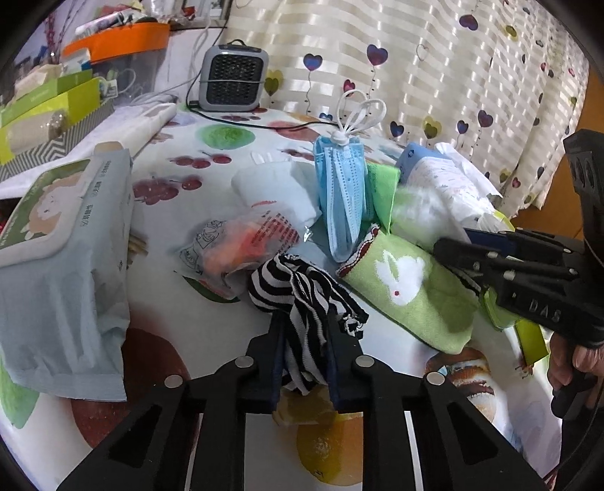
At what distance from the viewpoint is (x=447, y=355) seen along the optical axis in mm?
141

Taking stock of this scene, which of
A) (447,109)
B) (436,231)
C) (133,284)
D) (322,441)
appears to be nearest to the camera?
(322,441)

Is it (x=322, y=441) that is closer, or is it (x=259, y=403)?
(x=259, y=403)

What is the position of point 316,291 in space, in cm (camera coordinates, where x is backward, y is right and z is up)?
(-10.8, 0.7, -1.6)

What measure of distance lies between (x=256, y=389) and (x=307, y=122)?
450 millimetres

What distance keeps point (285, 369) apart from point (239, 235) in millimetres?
73

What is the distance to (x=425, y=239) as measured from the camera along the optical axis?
6.04 inches

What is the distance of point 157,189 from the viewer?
17.7 centimetres

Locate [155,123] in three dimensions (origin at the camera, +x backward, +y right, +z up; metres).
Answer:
(-0.229, -0.196, 0.178)

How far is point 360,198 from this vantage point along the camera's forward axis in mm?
149

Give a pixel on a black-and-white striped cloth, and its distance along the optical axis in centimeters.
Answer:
(302, 299), 10.4 centimeters

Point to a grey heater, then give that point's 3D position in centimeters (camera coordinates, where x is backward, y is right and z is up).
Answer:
[231,77], at (-30.0, -11.9, 30.8)

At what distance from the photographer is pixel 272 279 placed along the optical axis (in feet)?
0.37

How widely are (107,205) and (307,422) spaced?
0.497 ft

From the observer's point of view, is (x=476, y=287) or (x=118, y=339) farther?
(x=476, y=287)

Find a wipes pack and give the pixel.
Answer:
(57, 256)

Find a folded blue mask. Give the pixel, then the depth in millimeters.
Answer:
(344, 200), 142 millimeters

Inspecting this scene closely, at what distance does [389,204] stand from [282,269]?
0.09 m

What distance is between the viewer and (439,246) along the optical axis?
145mm

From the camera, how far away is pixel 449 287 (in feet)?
0.48

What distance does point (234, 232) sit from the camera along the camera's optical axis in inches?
4.94
